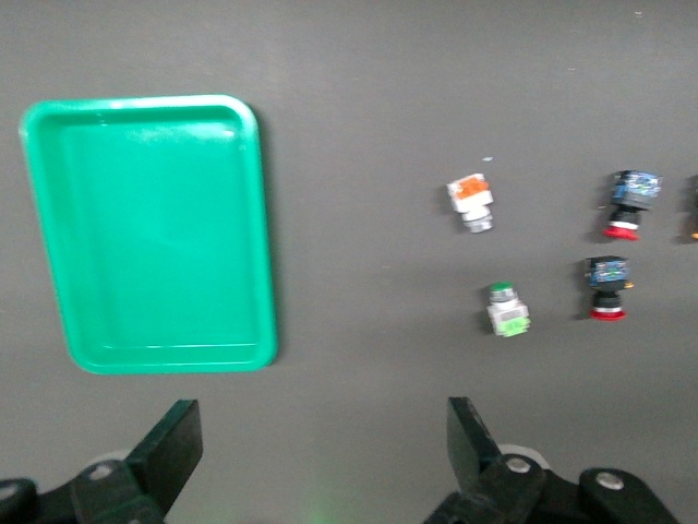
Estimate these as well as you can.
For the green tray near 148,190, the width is 26.5 centimetres.
